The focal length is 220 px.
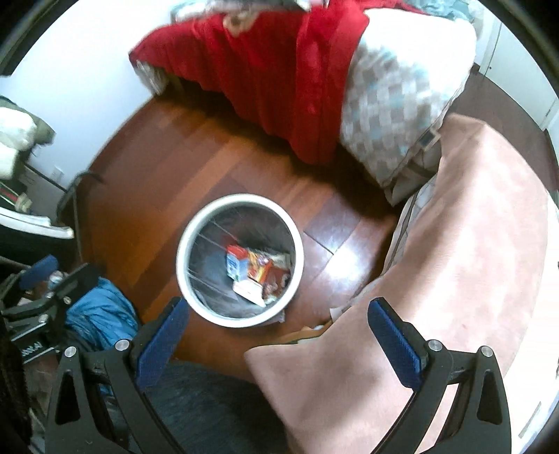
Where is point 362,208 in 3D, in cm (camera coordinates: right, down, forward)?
(25.7, -8.8, 61.6)

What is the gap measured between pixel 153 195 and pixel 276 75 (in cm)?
67.1

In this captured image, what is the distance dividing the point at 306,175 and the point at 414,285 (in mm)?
567

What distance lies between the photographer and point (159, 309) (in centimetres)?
63.0

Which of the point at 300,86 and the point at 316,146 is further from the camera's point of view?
the point at 316,146

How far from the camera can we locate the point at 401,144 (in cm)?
34.0

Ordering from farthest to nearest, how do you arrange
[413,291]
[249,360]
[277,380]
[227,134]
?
1. [227,134]
2. [249,360]
3. [277,380]
4. [413,291]

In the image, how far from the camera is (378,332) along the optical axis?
89 mm

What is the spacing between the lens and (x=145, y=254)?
0.703 meters

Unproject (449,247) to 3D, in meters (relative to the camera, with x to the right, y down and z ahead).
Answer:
(0.172, 0.010, 0.165)

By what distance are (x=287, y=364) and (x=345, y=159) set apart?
2.132 ft

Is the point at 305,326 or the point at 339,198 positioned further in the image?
the point at 339,198

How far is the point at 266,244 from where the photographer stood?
55.4cm

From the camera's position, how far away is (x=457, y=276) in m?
0.151

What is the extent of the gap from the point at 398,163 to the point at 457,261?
11.73 inches

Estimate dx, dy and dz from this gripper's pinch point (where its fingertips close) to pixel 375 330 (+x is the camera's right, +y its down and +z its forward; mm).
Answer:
(48, 10, -36)

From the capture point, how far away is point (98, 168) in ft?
3.208

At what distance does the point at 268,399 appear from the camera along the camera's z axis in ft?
0.596

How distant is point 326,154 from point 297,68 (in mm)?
255

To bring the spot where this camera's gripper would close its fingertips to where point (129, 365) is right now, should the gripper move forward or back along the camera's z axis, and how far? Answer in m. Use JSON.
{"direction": "back", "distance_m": 0.076}

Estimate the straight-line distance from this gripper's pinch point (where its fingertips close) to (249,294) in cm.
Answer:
40.7

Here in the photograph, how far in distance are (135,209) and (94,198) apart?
1.531 ft

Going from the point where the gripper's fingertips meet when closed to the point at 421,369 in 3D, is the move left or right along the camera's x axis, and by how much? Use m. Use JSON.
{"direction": "right", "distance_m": 0.050}

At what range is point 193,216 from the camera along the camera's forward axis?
2.333 ft

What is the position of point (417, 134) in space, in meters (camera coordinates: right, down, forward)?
(0.256, -0.188, 0.301)

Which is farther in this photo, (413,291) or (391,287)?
(391,287)

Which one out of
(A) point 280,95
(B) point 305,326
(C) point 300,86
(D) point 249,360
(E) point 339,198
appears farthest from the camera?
(E) point 339,198
